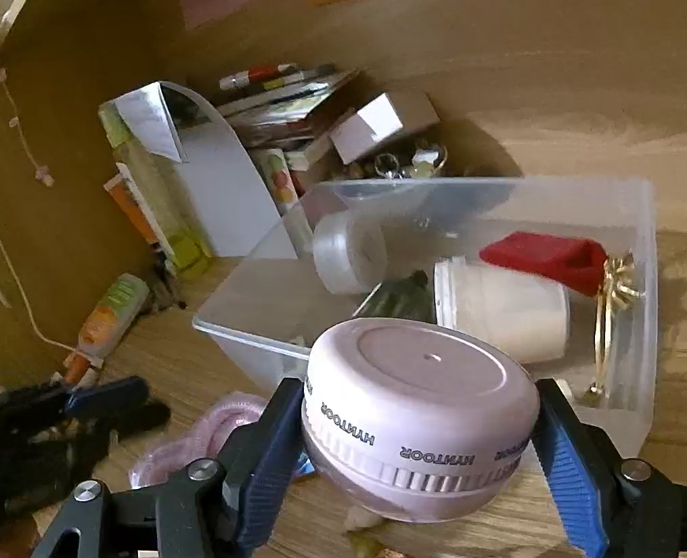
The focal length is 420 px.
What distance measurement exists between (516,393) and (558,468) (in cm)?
2.2

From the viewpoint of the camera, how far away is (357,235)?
0.969 feet

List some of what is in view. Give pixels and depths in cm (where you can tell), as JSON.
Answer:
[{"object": "white file holder", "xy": [227, 187], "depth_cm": 39.3}, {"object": "gold bangle", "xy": [609, 308]}, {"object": "tape roll", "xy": [348, 251], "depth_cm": 28.8}, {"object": "white jar", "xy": [504, 312], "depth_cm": 19.4}, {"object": "clear plastic bin", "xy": [646, 254]}, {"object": "pale pink round case", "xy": [423, 416], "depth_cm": 8.1}]

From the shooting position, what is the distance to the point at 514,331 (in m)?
0.192

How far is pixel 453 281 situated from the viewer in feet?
0.669

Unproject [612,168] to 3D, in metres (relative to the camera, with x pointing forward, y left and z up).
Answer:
(0.314, -0.241, 0.104)

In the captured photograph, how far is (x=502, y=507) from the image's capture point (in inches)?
6.89

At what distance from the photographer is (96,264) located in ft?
1.468

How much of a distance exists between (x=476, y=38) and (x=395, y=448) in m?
0.344

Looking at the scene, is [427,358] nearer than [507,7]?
Yes

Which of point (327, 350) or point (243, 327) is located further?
point (243, 327)

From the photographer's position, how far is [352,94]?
0.389m

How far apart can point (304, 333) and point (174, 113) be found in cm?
23.0

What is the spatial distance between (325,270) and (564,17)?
0.912 feet

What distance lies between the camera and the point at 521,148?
1.155 feet

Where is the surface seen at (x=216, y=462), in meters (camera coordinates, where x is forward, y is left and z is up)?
(0.082, 0.029, -0.039)

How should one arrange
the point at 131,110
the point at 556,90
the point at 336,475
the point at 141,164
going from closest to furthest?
1. the point at 336,475
2. the point at 556,90
3. the point at 131,110
4. the point at 141,164

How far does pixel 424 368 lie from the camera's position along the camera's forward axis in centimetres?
10.0
